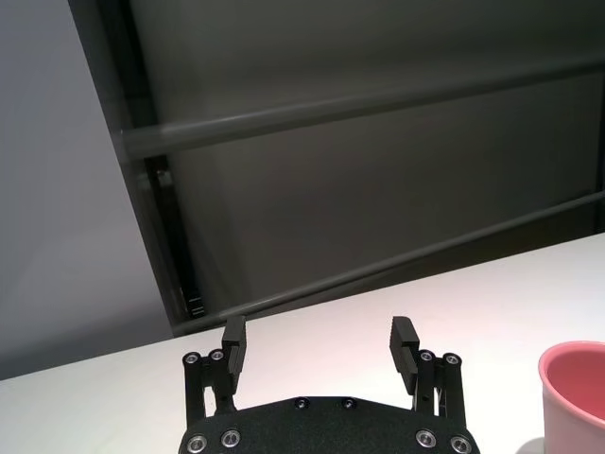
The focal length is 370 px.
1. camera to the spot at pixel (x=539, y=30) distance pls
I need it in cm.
I'd say 102.3 cm.
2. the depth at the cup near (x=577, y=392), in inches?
About 9.0 in.
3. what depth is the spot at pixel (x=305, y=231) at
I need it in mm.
I'd estimate 932 mm.
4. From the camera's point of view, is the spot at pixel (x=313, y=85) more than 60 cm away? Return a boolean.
True
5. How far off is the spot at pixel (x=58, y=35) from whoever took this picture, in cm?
The depth is 39.1 cm.
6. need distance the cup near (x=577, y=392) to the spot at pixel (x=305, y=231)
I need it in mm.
Estimated: 726 mm.
